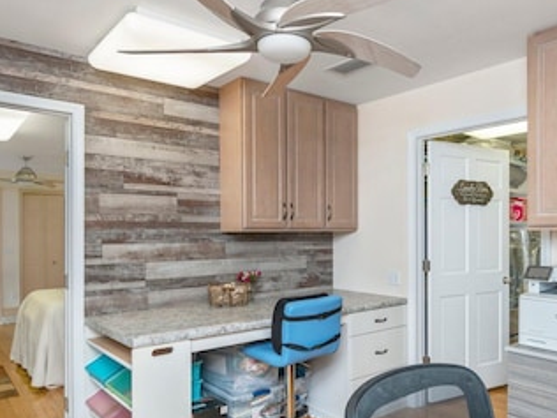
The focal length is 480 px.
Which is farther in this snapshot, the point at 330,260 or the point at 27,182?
the point at 27,182

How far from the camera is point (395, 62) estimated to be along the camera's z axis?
1.98 m

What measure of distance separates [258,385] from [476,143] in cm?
257

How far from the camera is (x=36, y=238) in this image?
7.93m

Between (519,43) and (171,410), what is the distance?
2.71 metres

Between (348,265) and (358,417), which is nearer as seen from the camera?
(358,417)

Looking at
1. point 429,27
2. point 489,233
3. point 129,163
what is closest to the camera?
point 429,27

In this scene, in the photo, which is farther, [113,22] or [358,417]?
[113,22]

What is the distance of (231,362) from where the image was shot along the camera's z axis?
2.95 meters

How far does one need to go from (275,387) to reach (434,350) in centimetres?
123

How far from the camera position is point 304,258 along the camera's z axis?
3.96m

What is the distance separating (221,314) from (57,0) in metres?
1.81

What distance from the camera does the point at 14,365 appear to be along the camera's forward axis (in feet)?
16.0

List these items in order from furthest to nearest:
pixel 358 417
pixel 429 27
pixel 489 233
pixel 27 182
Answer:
pixel 27 182
pixel 489 233
pixel 429 27
pixel 358 417

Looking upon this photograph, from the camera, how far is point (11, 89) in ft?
9.23

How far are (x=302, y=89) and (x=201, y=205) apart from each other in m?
1.12

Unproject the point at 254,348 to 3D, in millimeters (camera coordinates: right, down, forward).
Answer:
(-131, 839, 2832)

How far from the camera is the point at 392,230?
11.8 ft

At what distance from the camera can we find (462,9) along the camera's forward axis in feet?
7.37

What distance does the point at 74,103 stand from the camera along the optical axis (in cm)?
299

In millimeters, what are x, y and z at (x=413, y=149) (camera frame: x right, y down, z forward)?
(1012, -439, 3470)

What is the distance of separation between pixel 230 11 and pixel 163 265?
203 cm

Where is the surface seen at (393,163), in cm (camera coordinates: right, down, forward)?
(91, -35, 362)
